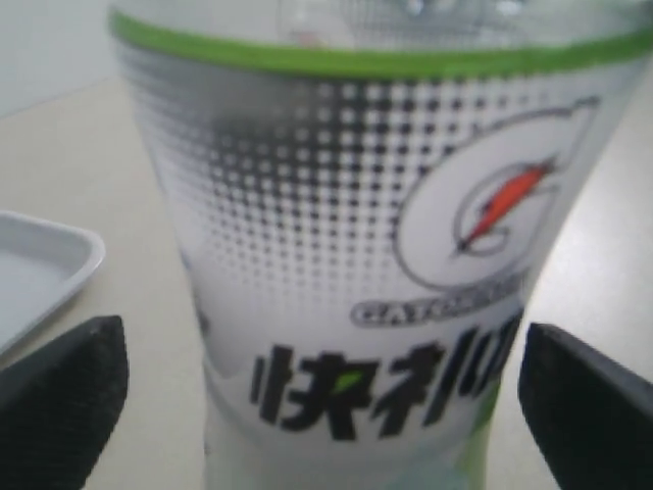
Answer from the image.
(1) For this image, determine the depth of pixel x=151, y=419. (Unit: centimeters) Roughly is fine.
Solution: 17 cm
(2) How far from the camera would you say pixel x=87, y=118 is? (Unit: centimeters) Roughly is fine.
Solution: 42 cm
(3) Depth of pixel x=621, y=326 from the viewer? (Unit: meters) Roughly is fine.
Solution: 0.22 m
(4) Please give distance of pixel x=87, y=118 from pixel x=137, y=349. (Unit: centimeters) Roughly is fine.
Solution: 28 cm
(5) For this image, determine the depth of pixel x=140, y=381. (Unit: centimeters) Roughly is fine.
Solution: 19 cm
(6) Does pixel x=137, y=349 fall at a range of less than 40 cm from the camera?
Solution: yes
